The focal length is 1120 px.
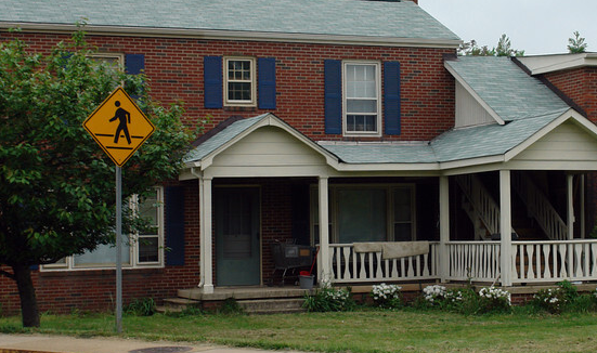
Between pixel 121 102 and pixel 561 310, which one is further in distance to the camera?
pixel 561 310

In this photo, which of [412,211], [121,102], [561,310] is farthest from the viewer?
[412,211]

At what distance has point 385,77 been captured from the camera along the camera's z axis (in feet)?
82.4

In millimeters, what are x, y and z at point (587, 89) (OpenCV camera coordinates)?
(6266, -1885, 23913)

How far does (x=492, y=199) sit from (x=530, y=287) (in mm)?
3143

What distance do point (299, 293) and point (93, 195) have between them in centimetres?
642

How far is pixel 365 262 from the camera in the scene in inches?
917

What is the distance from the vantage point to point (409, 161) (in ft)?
75.8

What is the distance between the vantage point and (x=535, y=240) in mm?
22823

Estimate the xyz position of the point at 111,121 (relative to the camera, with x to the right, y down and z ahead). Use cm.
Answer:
(-241, -71, 1477)

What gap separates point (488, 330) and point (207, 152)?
6906 mm

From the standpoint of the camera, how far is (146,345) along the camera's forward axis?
47.9 feet

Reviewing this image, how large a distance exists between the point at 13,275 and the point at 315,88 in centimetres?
879

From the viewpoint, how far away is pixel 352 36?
81.2 feet

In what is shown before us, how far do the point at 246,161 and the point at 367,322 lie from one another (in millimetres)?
4340

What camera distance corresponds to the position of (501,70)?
26.5 meters

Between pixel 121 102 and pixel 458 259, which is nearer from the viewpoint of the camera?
pixel 121 102

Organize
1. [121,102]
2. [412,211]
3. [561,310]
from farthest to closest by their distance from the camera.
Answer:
[412,211]
[561,310]
[121,102]

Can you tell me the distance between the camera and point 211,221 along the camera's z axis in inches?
930

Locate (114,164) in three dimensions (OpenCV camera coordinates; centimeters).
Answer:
(-264, -19, 1647)

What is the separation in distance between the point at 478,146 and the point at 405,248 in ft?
8.71

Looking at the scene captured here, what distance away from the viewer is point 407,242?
24352 millimetres
